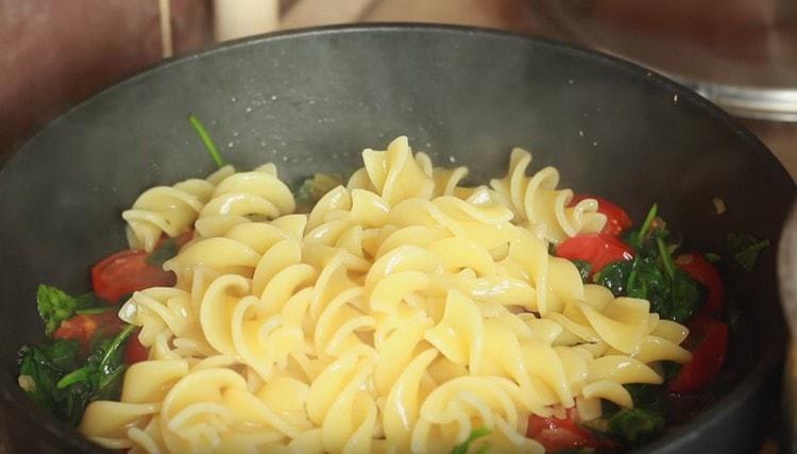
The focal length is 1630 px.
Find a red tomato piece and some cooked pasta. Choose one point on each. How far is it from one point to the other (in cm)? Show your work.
Red tomato piece: at (126, 275), depth ≈ 54.9 cm
Cooked pasta: at (169, 209), depth ≈ 56.8 cm
Offset across the image ≈ 2.5 cm
Depth offset = 56.8 - 54.9 = 1.9 cm
Distance = √(offset across the image² + depth offset²) = √(2.5² + 1.9²) = 3.1 cm
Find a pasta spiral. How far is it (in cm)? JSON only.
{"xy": [545, 200], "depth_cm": 57.0}
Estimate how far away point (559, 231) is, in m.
0.565
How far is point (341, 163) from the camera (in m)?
0.598
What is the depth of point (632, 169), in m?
0.568
